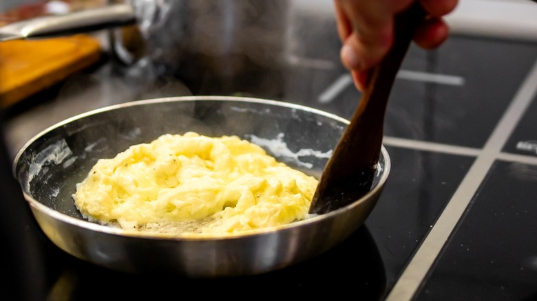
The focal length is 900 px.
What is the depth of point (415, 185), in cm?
67.7
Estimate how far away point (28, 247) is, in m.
0.57
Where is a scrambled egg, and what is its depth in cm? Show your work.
Position in the image: (195, 187)
Edges: (77, 187), (314, 187)
Size in the image = 314 - 77 = 237 px
Physical size ≈ 15.9 cm
Depth = focal length · physical size / size in the image = 900 · 15.9 / 237 = 60.4 cm
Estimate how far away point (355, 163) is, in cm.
57.2
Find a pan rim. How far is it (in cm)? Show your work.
Position in the image: (199, 236)
Edges: (15, 175), (390, 170)
Size in the image = √((390 - 15)² + (175 - 170)²) = 375 px
Physical size ≈ 21.2 cm
Depth = focal length · physical size / size in the image = 900 · 21.2 / 375 = 50.9 cm
